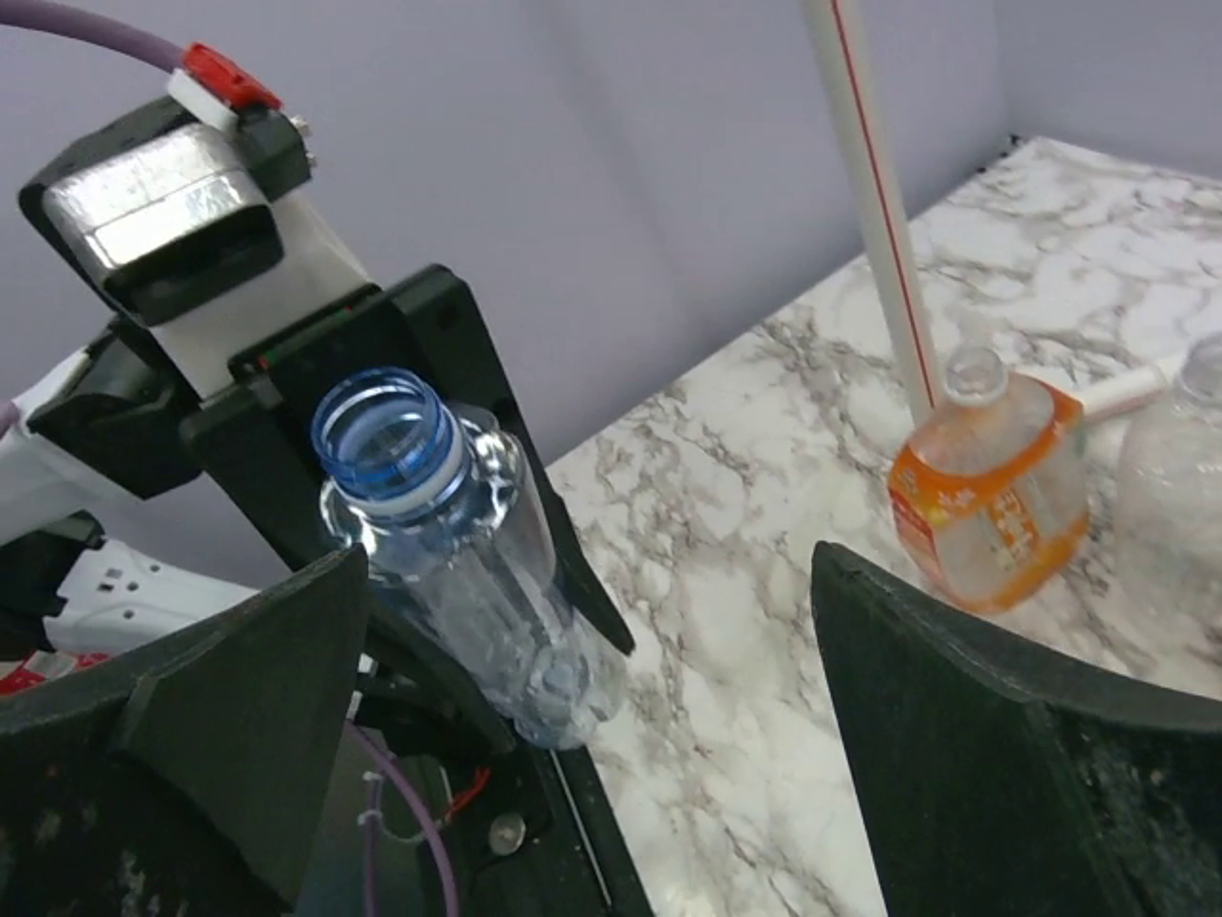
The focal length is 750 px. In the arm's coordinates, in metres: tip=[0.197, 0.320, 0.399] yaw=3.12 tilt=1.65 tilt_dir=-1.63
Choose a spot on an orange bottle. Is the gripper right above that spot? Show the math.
Orange bottle: at (986, 486)
Where the gripper would land: below the image
Gap right in the image ~ 0.115 m
Gap up in the image ~ 0.187 m
Image right, in the arm's axes = (cos(yaw), sin(yaw)) = (cos(3.12), sin(3.12)) = (-1.000, 0.022)
Image up, in the arm's axes = (-sin(yaw), cos(yaw)) = (-0.022, -1.000)
Move = gap right * image right + gap up * image up = 0.115 * (-1.000, 0.022) + 0.187 * (-0.022, -1.000) = (-0.119, -0.184) m
Target = tip + move = (0.197, 0.320) + (-0.119, -0.184) = (0.078, 0.136) m
Distance to move = sqrt((-0.119)**2 + (-0.184)**2) = 0.219 m
Lined up (within 0.02 m)? 0.219 >= 0.02, so no
